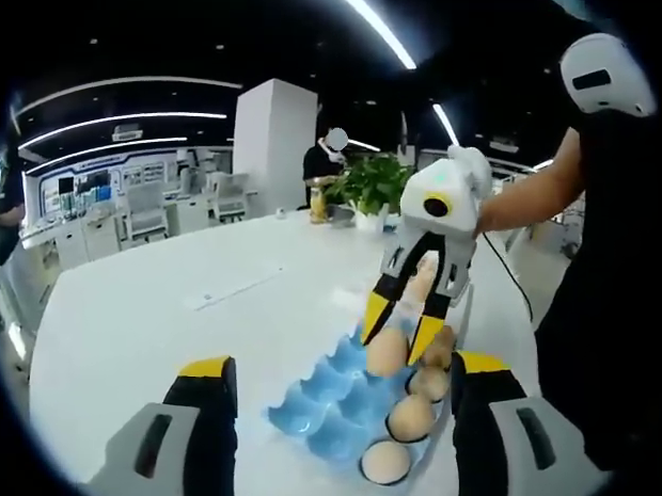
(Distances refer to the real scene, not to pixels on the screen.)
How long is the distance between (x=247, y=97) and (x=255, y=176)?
1.364 metres

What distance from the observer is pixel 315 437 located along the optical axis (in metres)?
0.141

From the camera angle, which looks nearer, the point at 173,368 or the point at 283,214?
the point at 173,368

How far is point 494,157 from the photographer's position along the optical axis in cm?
409.0

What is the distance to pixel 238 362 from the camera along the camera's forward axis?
25.2 centimetres

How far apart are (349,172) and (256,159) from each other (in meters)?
2.527

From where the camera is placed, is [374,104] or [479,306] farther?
[374,104]

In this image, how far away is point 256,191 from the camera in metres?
2.997

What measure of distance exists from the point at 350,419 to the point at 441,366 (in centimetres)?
11.7

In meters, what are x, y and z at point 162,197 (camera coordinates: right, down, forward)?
(-1.841, -0.556, 1.933)

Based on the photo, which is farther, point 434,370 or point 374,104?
point 374,104

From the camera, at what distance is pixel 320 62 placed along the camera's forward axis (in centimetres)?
242.7

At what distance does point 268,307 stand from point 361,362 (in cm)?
20.7

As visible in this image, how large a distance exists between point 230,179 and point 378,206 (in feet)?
7.372

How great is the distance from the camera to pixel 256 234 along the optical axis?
33.42 inches

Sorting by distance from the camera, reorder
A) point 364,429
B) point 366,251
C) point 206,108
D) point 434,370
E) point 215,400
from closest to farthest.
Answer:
point 215,400 < point 364,429 < point 434,370 < point 366,251 < point 206,108

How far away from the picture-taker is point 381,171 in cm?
79.1

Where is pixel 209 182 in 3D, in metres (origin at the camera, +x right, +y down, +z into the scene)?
(-1.618, -0.870, 2.628)

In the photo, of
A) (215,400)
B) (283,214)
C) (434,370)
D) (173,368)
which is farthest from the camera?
(283,214)

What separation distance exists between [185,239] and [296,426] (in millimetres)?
842

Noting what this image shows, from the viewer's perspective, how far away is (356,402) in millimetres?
182

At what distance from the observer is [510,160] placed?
12.723 feet

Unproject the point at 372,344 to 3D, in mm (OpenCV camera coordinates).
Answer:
(35, 83, 181)
